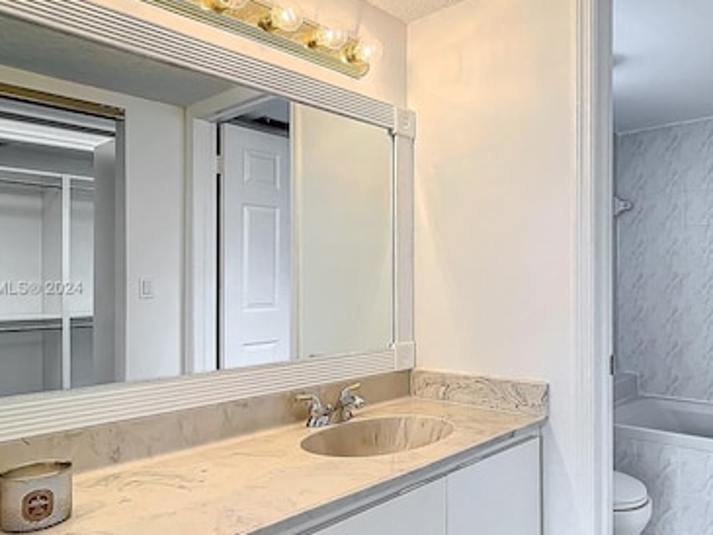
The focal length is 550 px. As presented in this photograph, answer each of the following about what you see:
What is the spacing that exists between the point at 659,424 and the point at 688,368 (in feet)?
1.44

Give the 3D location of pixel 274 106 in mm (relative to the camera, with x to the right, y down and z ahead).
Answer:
(-232, -494, 1798)

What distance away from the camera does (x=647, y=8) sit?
2.06 metres

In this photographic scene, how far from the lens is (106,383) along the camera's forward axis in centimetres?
145

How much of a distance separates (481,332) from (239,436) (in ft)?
2.77

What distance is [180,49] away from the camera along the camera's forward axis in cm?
157

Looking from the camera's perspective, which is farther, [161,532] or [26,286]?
[26,286]

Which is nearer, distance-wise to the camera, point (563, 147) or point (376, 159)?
point (563, 147)

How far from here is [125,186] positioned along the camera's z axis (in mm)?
1549

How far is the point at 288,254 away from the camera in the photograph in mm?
1879

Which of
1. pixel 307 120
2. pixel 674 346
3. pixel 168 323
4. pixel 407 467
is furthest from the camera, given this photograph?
pixel 674 346

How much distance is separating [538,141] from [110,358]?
1363mm

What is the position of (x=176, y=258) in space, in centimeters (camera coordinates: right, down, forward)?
(-47, -2, 163)

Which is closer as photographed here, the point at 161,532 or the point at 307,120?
the point at 161,532

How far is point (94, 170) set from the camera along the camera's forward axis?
59.0 inches

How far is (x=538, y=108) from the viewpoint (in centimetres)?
174

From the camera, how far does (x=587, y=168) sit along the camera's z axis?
1600 millimetres

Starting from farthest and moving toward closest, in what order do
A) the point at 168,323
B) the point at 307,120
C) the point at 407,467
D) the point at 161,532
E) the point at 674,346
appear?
the point at 674,346
the point at 307,120
the point at 168,323
the point at 407,467
the point at 161,532

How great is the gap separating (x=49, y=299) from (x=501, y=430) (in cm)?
117

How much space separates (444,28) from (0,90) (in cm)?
136

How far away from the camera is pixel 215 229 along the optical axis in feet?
5.60

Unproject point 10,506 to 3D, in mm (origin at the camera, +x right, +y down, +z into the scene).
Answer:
(-581, 417, 1066)

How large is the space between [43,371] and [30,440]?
0.15 metres
